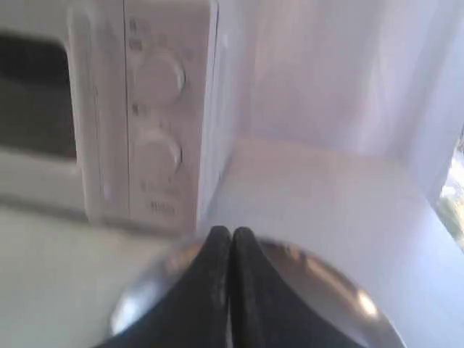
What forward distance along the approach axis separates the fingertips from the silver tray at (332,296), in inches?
7.8 inches
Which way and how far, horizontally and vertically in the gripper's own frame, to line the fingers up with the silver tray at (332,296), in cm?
10.8 centimetres right and 19.1 centimetres down
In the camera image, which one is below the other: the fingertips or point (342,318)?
point (342,318)
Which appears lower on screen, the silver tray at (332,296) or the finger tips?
the silver tray at (332,296)
